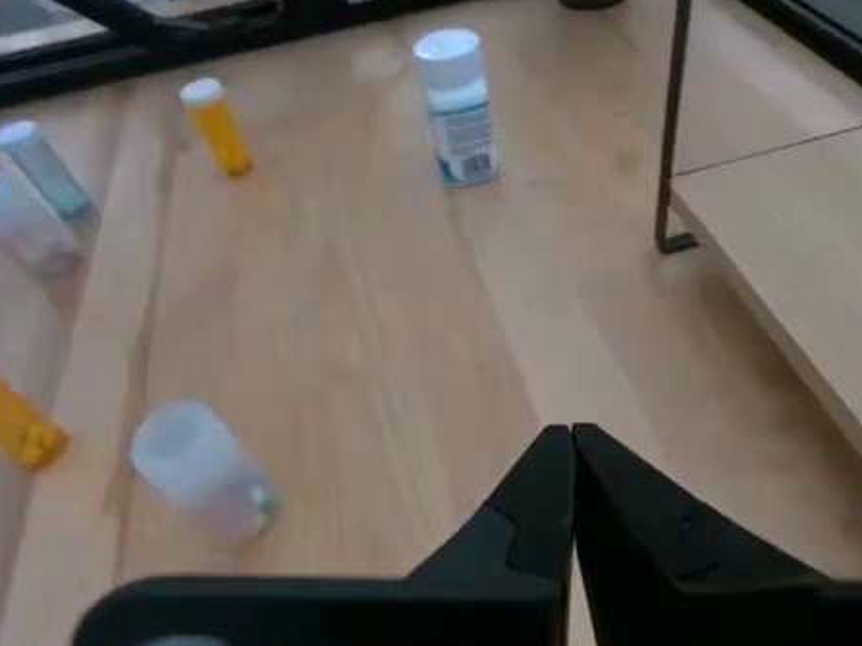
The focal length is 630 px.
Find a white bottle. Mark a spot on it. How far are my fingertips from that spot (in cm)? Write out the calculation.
Where the fingertips would meet: pixel (568, 447), depth ≈ 10.9 cm
White bottle: pixel (448, 49), depth ≈ 35.5 cm
Forward = object depth - fingertip depth = 35.5 - 10.9 = 24.6 cm
Right of the fingertips ≈ -4.5 cm
Down from the fingertips ≈ -18.5 cm
Straight-line distance = √(forward² + right² + down²) = √(24.6² + (-4.5)² + (-18.5)²) = 31.1 cm
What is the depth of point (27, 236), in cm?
37.1
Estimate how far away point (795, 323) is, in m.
0.249
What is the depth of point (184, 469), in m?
0.220
